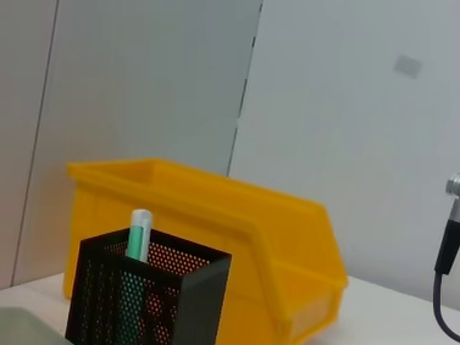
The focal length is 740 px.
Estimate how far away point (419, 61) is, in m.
0.906
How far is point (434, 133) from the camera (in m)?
0.899
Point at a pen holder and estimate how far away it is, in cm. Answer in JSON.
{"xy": [148, 340], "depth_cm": 43.0}
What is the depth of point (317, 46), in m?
0.957
